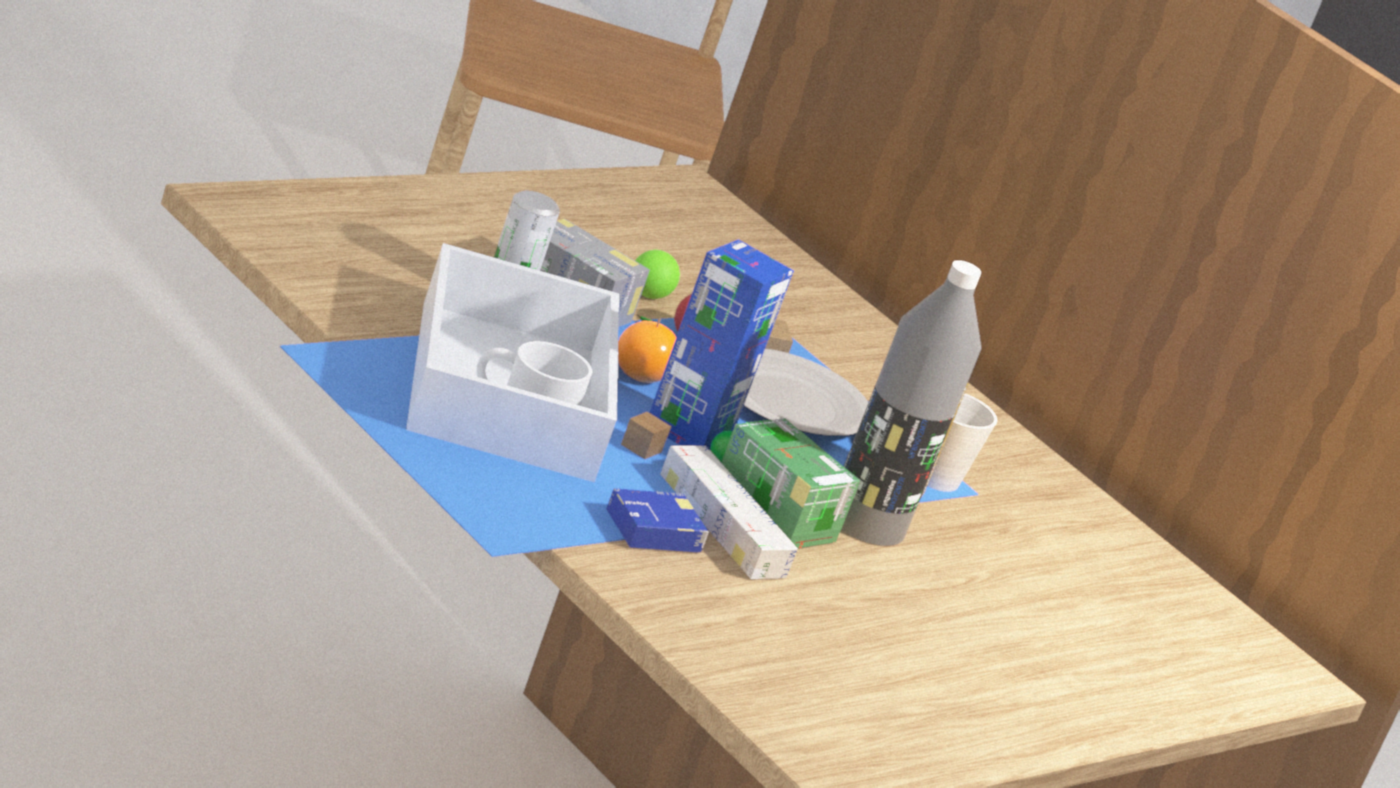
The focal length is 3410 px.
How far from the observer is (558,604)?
4648mm

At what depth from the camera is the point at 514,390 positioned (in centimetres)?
344.5

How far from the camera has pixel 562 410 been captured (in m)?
3.453

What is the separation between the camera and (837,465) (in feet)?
11.560

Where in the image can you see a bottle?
(912,409)

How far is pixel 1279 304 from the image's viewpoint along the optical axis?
3707 millimetres

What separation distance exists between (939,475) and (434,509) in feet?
5.008

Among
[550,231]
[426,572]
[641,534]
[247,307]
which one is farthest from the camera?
[247,307]

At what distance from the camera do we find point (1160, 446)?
384.5cm

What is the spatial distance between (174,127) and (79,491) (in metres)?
1.314

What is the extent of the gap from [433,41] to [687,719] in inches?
100.80

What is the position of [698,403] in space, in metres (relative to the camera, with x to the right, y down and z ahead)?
(-0.002, 0.010, 3.599)

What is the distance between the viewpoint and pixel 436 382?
343.7cm

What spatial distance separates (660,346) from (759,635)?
47.6 cm

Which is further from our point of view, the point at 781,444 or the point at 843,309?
the point at 843,309

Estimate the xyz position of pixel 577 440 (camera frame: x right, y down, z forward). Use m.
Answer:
(-0.125, 0.047, 3.469)

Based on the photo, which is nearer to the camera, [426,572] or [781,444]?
[781,444]

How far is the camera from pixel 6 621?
4.471m
